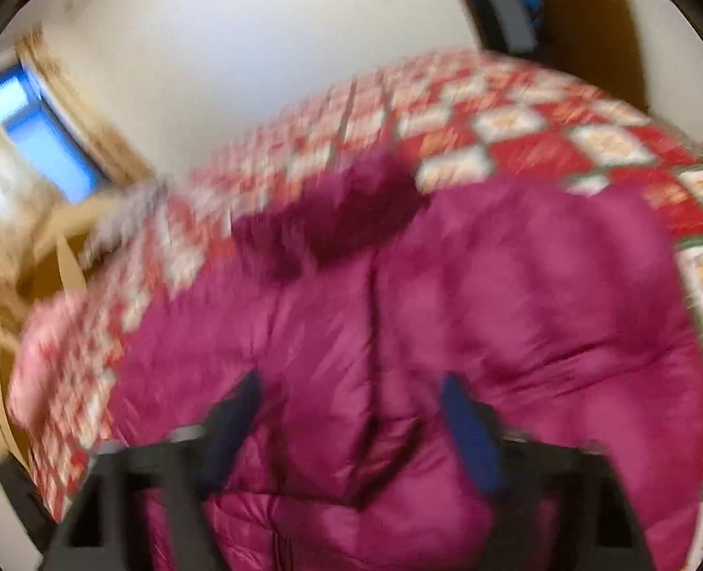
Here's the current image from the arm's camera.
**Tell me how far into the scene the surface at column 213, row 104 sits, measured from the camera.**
Its depth is about 134.1 centimetres.

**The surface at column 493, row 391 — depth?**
11.2 centimetres, roughly.

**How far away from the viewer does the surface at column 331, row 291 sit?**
18.8 centimetres, roughly.

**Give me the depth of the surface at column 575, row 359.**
Maybe 10.1 centimetres.

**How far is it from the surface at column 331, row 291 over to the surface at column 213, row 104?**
176.3 centimetres

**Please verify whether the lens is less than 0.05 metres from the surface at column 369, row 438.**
No

